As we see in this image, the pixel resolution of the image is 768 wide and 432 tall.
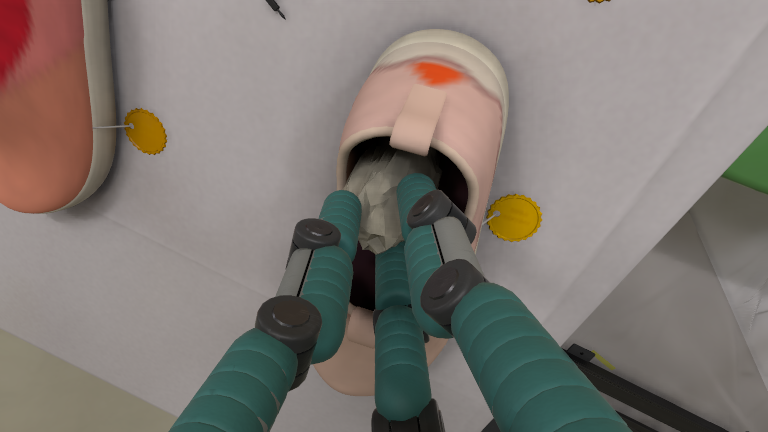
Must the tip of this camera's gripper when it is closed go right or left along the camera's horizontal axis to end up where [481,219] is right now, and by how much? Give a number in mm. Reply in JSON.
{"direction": "right", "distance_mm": 44}

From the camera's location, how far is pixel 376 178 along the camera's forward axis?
17.5cm

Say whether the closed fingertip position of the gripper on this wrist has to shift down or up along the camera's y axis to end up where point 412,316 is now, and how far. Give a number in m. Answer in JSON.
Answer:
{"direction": "down", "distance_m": 0.027}

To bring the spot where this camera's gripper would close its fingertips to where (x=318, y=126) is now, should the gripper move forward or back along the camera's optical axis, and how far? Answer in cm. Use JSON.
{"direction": "forward", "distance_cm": 7.4}

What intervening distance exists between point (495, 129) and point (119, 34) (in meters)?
0.219

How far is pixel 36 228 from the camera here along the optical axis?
33.1 centimetres

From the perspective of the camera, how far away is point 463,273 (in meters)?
0.091

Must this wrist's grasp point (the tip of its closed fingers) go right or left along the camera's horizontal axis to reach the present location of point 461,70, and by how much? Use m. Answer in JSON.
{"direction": "right", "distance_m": 0.031}

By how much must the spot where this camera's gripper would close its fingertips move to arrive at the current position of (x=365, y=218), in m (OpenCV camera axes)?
(-0.008, -0.005, 0.002)

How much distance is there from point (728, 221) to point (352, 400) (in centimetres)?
86.7

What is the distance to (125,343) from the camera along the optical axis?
1.215ft

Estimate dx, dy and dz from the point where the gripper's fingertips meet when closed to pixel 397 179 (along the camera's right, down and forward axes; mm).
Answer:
(5, -21, 8)

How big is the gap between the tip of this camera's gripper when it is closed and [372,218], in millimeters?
7

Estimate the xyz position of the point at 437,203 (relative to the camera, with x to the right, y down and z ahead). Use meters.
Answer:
(0.016, -0.004, 0.126)

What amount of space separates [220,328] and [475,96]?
270mm

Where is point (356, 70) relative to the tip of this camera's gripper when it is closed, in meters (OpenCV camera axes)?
(-0.015, -0.081, 0.055)

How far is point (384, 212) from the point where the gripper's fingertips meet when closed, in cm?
0.8

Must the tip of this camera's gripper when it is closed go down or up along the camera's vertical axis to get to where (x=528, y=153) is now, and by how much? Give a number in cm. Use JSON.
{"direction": "up", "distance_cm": 3.8}

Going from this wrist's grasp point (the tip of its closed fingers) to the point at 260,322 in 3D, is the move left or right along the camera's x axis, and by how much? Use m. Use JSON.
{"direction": "left", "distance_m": 0.027}

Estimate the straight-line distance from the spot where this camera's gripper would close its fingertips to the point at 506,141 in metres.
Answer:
0.094
